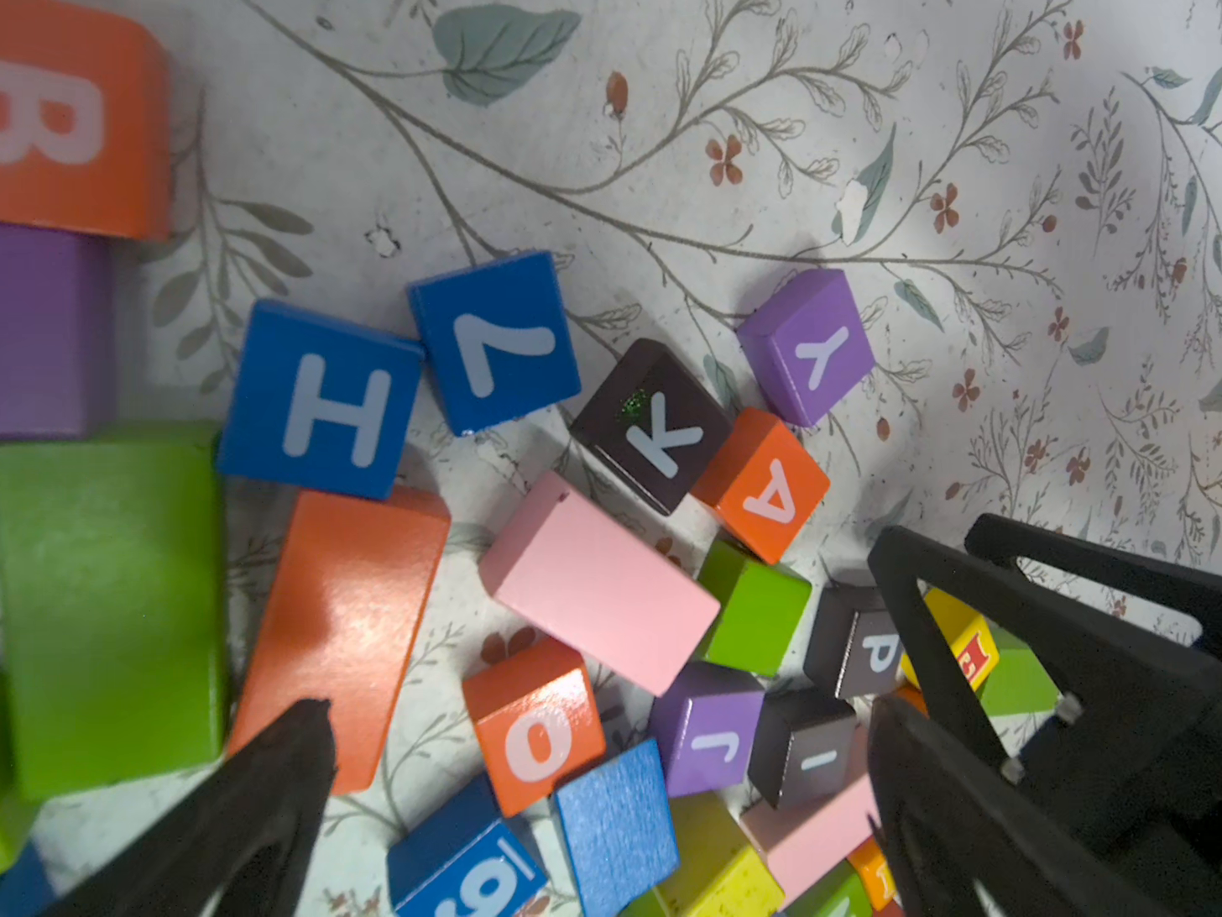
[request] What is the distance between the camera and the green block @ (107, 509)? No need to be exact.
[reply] ~9cm
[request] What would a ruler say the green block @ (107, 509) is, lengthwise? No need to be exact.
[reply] ~6cm
